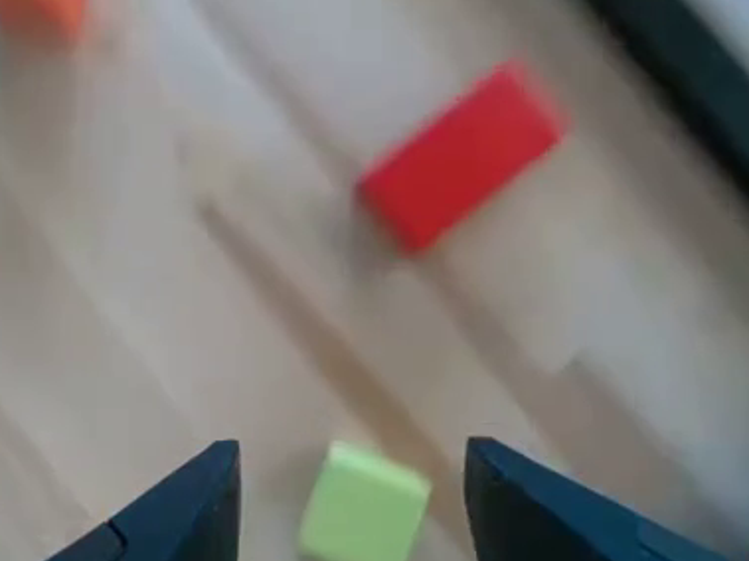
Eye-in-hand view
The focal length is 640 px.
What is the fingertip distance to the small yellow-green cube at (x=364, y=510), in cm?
About 7.9 cm.
